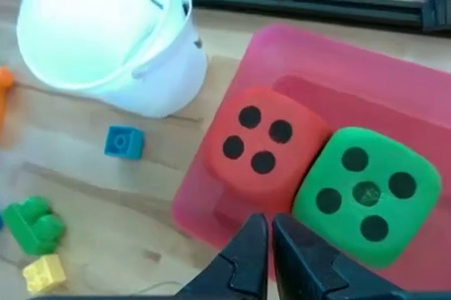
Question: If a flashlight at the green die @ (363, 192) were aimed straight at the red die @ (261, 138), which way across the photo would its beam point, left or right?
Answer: left

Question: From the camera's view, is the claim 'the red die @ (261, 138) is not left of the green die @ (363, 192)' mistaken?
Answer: yes

